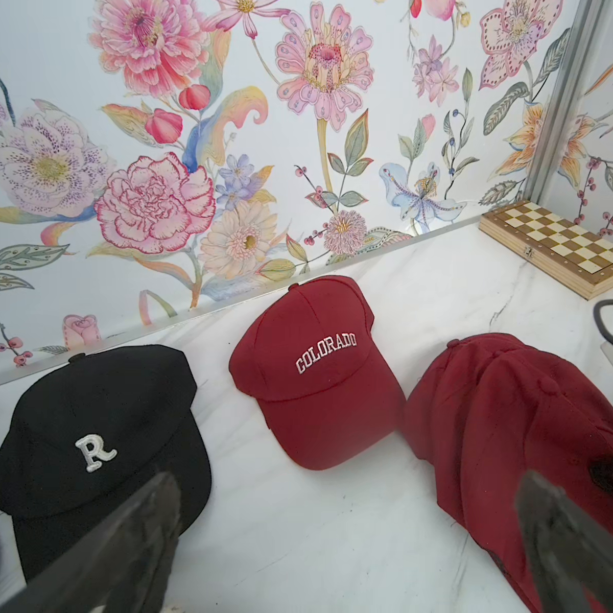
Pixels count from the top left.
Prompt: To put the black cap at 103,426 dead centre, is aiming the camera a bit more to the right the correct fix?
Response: no

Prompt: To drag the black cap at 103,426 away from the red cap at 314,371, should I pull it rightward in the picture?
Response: no

